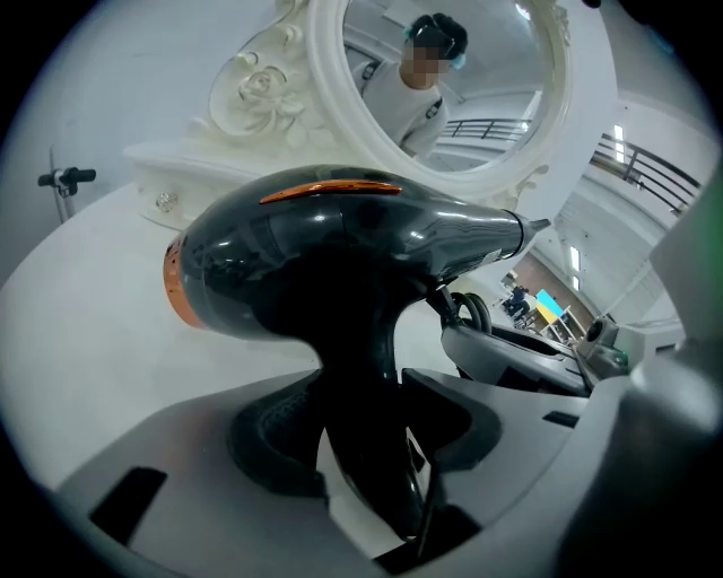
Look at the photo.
Q1. Could you check if the hair dryer at pixel (328,260) is closer to the camera than 4 cm?
A1. no

Q2. Based on this photo, what's the distance between the spot at (297,192) and the spot at (412,325)? Give it in cm. Reply in plain English.
A2. About 22.0 cm apart.

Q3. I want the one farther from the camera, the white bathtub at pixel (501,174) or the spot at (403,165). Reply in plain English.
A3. There isn't a white bathtub in this view.

